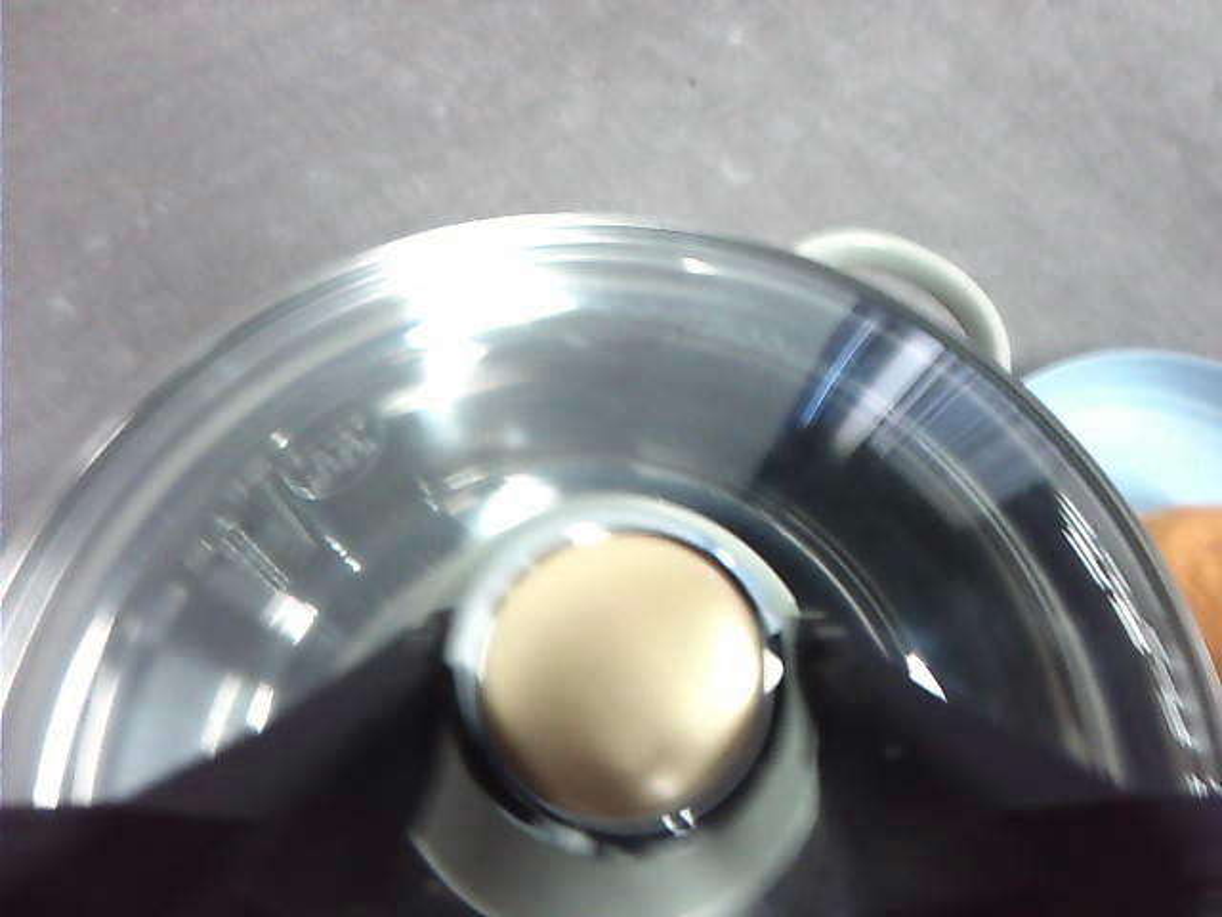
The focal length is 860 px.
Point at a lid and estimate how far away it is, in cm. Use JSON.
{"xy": [506, 425], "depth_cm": 22.9}
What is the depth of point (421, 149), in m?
0.404
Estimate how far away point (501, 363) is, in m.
0.223
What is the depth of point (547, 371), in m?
0.226
